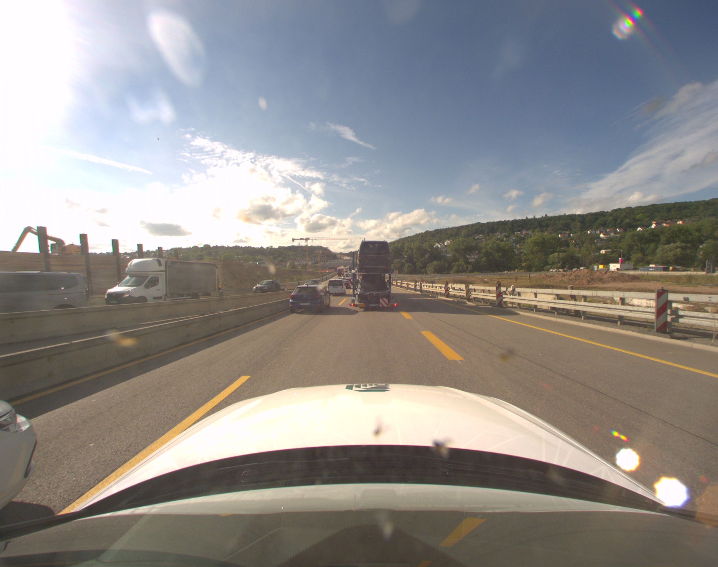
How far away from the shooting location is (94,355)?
186 inches

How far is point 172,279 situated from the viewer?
19081 mm

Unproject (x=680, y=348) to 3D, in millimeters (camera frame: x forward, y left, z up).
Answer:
(5831, -6860, -1434)

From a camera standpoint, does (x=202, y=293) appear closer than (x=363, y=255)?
No

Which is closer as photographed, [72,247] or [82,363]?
[82,363]

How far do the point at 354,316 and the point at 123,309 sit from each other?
337 inches

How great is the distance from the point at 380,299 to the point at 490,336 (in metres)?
6.86

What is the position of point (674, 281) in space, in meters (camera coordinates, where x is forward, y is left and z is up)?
(65.84, -75.99, 0.02)

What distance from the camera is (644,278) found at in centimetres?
7197

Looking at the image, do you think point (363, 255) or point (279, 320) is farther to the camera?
point (363, 255)

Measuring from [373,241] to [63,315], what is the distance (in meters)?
12.0

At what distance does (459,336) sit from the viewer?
7354 mm

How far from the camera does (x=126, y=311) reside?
9.72m

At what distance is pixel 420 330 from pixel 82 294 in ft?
42.0

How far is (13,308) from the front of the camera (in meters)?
8.50

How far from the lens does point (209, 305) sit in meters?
13.6

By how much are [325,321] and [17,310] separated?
387 inches

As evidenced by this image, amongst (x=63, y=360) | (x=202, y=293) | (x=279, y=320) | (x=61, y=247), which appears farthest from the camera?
(x=61, y=247)

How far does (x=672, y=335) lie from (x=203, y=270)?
84.4ft

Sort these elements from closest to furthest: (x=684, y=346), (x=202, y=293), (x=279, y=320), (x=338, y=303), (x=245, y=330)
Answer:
(x=684, y=346), (x=245, y=330), (x=279, y=320), (x=338, y=303), (x=202, y=293)

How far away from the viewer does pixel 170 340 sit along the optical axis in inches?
255

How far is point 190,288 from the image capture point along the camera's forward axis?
20484 millimetres

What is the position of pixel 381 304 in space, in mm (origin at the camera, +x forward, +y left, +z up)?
(14053, -905, -1156)
